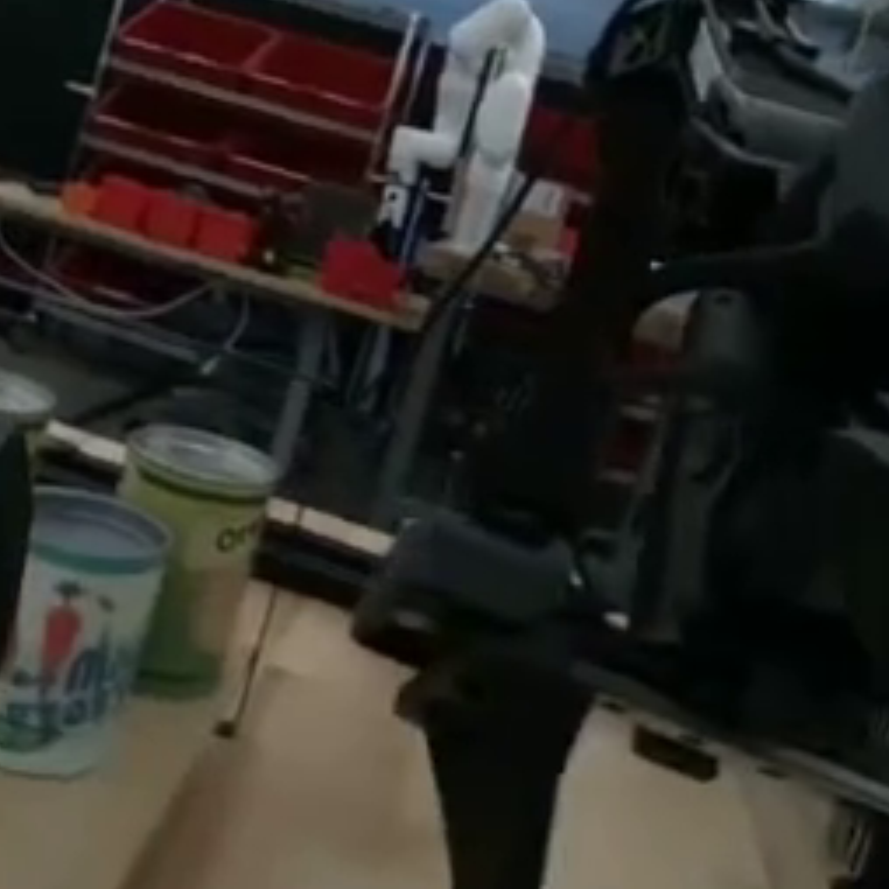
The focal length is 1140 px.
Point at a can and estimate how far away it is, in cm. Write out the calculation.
Location: (99, 540)
Opposite edges: (40, 775), (109, 500)
Apparent size = √((109 − 40)² + (775 − 500)²) = 284 px
Physical size ≈ 9.9 cm
Depth = focal length × physical size ÷ apparent size = 1140 × 9.9 ÷ 284 = 39.7 cm
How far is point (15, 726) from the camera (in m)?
0.396
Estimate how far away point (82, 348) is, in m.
3.697
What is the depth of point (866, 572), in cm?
10.2
